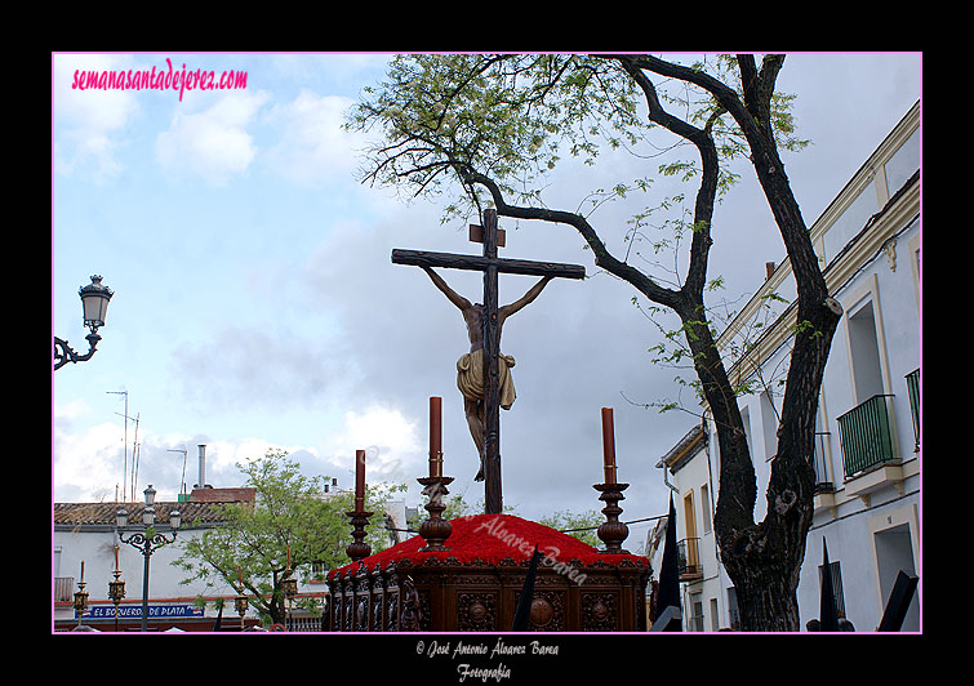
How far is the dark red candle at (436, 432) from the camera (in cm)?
449.6
